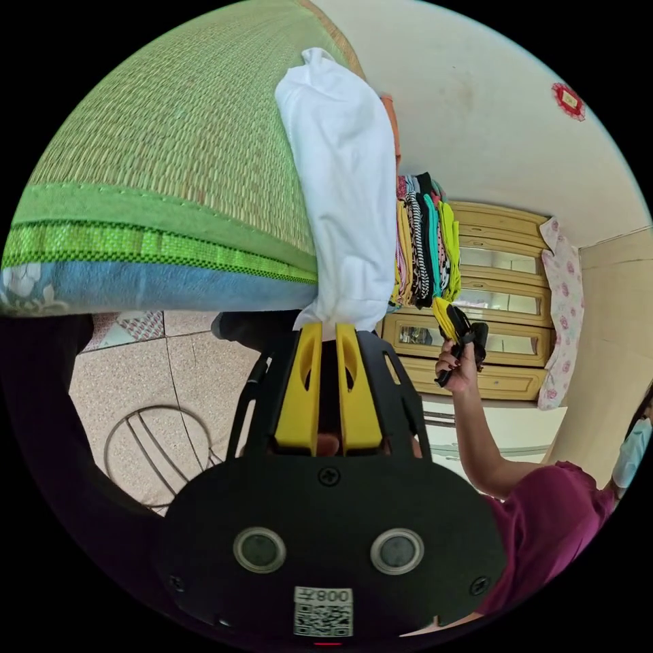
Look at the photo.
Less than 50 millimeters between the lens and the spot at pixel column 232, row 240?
no
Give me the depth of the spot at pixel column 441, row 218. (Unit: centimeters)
roughly 59.6 centimeters
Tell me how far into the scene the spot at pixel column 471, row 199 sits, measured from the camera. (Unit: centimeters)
roughly 136.2 centimeters
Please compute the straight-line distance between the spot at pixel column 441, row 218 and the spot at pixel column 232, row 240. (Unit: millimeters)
roughly 804 millimeters
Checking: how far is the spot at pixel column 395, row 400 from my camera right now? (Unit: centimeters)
roughly 7.4 centimeters
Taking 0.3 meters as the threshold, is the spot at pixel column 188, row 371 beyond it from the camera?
yes
